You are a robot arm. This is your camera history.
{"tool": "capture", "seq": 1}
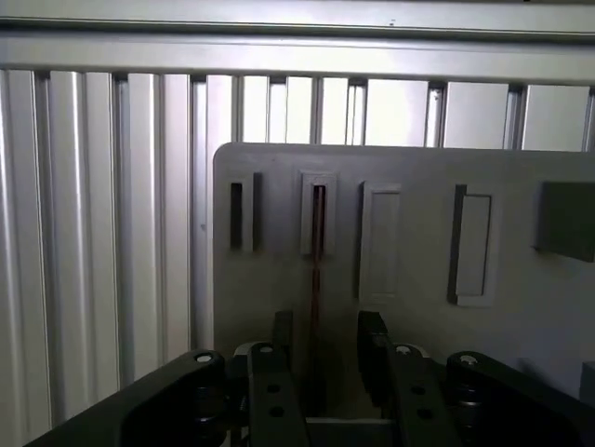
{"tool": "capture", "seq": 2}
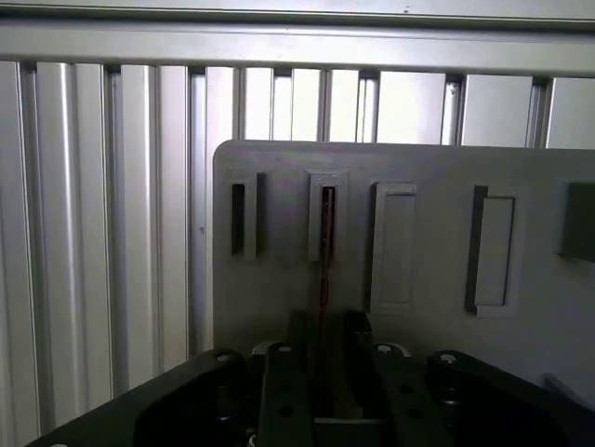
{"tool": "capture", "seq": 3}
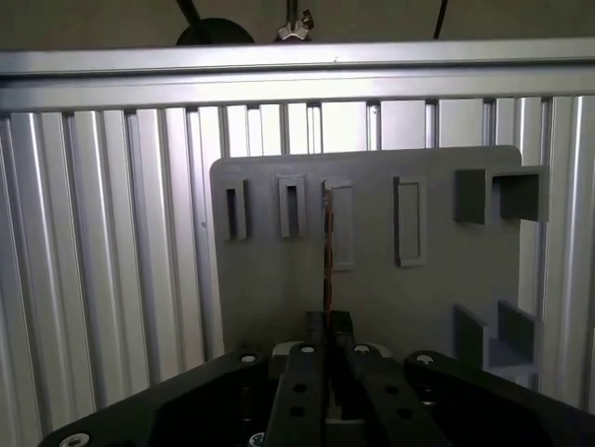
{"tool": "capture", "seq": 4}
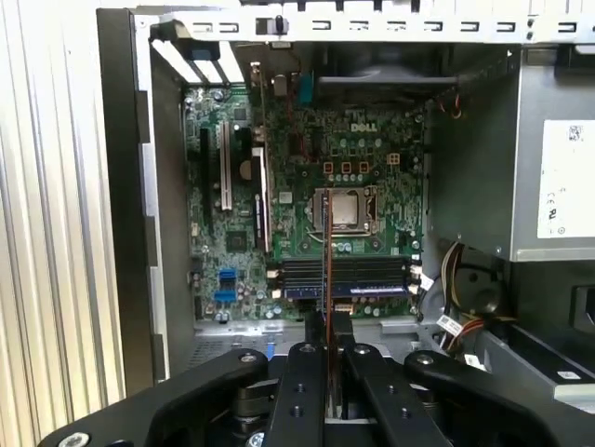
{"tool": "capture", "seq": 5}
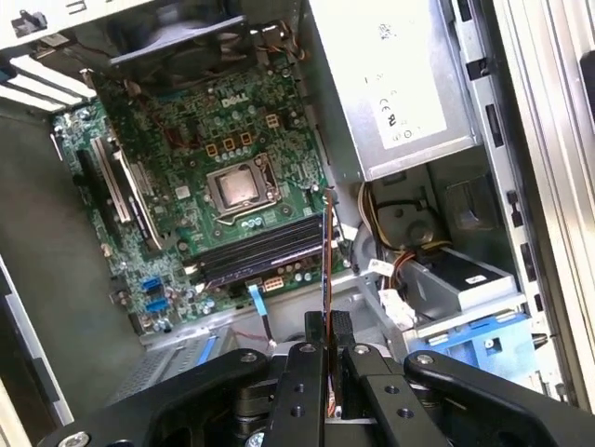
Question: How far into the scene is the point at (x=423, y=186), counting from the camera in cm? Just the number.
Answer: 39.3

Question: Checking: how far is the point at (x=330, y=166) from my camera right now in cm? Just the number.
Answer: 38.6

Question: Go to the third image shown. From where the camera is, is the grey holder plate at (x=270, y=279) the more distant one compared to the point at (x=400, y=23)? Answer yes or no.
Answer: No

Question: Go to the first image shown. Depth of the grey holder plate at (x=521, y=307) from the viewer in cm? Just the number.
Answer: 18.5

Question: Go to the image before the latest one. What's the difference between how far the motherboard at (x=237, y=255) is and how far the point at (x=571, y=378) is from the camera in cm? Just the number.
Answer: 11.7

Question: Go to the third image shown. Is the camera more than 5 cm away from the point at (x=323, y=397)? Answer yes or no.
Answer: Yes

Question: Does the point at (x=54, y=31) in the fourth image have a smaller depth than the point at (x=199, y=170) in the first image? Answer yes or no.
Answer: No

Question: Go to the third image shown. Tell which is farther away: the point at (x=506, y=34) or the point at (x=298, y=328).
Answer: point at (x=506, y=34)

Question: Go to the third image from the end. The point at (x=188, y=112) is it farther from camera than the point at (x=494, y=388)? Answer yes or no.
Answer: Yes

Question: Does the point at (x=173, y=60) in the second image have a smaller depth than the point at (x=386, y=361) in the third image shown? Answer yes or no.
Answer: No

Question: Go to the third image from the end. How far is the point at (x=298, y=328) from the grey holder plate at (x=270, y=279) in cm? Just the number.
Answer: 3.9

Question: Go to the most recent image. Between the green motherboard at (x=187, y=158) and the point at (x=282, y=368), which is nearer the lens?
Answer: point at (x=282, y=368)

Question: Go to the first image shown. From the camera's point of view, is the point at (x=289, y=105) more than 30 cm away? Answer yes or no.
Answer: No

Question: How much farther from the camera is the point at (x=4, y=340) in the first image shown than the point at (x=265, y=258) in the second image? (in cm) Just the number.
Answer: 3.2

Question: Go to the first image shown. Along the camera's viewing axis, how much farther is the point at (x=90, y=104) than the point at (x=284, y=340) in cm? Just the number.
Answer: 6.3

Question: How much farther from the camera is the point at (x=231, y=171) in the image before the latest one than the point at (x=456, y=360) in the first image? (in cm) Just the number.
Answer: 26.3

